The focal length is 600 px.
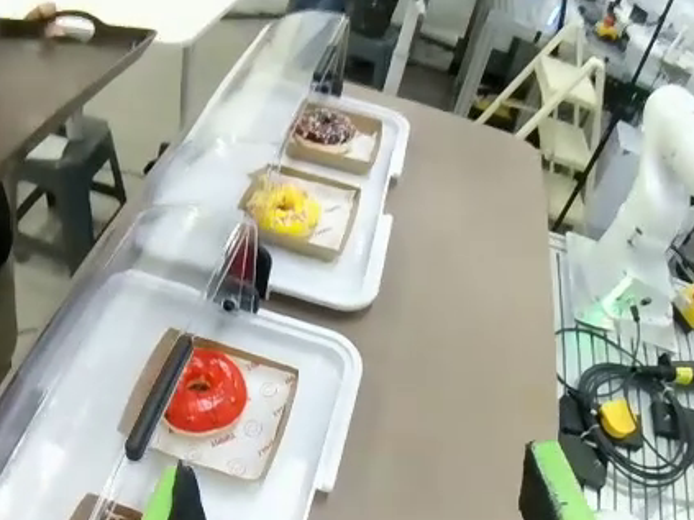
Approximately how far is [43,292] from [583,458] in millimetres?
1558

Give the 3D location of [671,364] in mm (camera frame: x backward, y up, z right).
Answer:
(-923, -176, 570)

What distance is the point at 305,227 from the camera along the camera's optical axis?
2.430 ft

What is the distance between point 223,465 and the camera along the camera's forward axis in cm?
53.0

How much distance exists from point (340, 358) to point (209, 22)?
865mm

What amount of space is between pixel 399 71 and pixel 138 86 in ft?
3.90

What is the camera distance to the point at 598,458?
786 mm

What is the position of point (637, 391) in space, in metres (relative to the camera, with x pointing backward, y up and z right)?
(-0.906, -0.215, 0.492)

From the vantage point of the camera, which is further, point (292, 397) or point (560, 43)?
point (560, 43)

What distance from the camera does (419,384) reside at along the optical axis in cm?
65.2

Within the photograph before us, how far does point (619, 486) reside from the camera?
0.77 metres

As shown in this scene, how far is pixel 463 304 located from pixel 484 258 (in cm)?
10.3

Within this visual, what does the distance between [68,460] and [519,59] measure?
9.077 feet

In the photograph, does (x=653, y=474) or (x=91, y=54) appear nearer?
(x=91, y=54)

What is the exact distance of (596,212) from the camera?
7.287 ft

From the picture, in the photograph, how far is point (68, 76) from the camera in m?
0.58

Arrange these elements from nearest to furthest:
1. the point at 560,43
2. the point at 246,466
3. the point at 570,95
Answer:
the point at 246,466, the point at 570,95, the point at 560,43

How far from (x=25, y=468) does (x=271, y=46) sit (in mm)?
606

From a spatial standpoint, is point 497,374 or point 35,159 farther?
point 35,159

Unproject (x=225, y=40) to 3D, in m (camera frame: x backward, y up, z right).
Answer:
(-3.050, 1.204, -0.646)

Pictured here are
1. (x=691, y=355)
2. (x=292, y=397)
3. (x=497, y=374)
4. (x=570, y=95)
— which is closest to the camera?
(x=292, y=397)

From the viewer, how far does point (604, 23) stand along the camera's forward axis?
233.0 centimetres

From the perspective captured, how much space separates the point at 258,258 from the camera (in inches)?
24.98
